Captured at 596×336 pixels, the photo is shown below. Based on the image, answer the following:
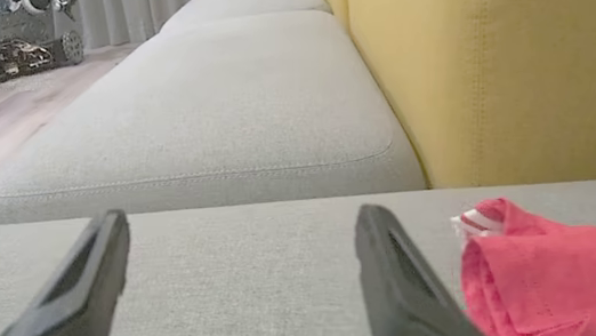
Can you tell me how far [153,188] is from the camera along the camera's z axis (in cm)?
63.6

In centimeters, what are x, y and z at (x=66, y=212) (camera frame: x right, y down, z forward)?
(-27.1, 5.2, 63.6)

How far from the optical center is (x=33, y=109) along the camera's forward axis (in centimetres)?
237.0

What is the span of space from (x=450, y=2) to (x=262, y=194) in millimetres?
274

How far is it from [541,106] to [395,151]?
17.0 cm

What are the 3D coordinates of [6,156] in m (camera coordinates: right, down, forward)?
(-0.984, -0.041, 1.807)

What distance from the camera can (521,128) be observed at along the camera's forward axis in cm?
56.6

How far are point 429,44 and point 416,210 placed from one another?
268 millimetres

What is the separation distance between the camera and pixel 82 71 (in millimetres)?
3030

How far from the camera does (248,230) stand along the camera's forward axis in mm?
412

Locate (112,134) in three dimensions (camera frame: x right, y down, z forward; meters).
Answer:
(-0.244, -0.044, 0.722)

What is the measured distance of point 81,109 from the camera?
2.840ft

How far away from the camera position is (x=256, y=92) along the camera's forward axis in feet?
2.63

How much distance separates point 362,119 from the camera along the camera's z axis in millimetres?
724

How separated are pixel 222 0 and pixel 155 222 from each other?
176.2 centimetres

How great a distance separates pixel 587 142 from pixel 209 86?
510 millimetres

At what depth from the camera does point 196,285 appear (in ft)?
1.13

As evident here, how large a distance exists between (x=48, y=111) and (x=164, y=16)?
155.9 centimetres
